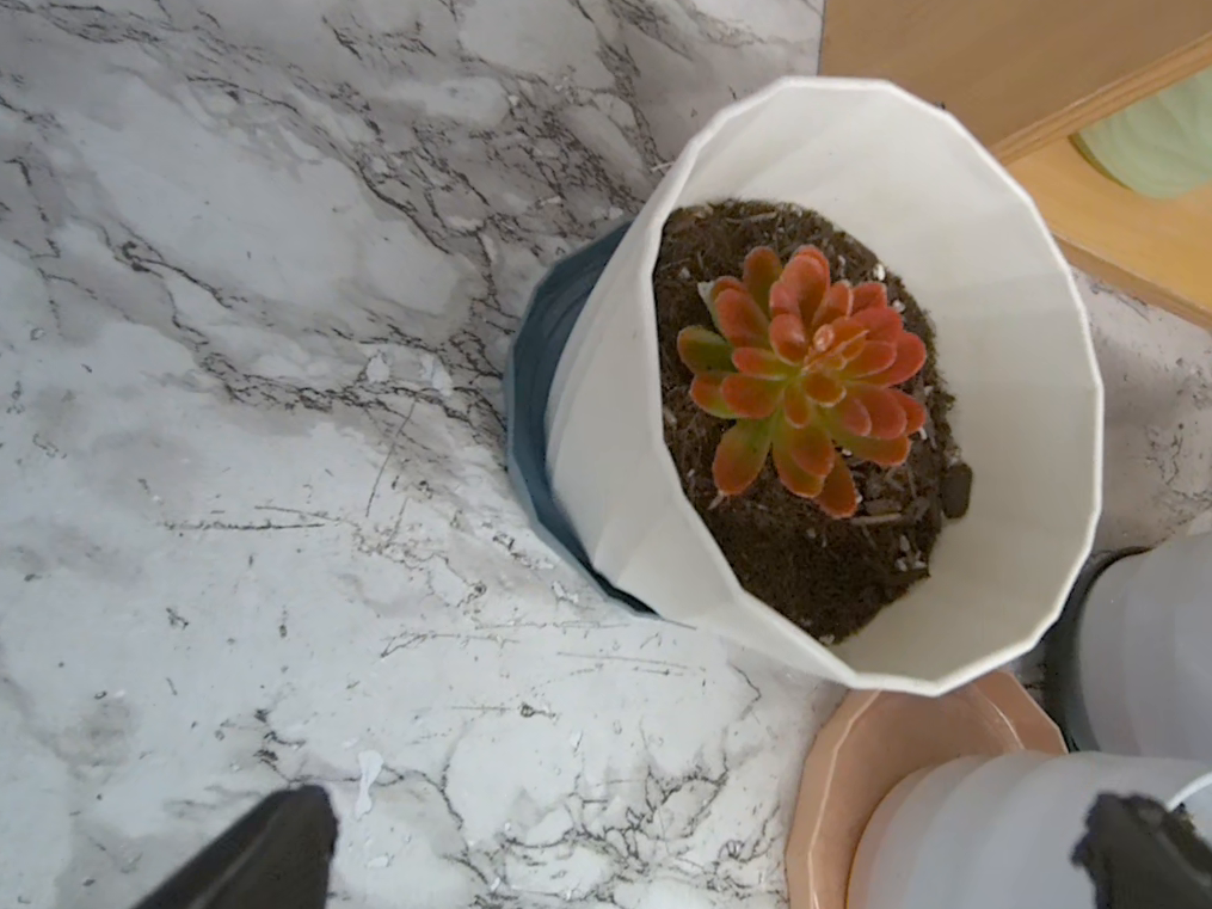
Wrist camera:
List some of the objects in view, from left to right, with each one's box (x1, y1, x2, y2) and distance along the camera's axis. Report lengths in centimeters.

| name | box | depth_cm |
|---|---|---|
| blue plant saucer | [503, 221, 654, 616] | 26.6 |
| white flower pot | [546, 78, 1101, 695] | 23.1 |
| red succulent plant | [677, 246, 927, 518] | 19.7 |

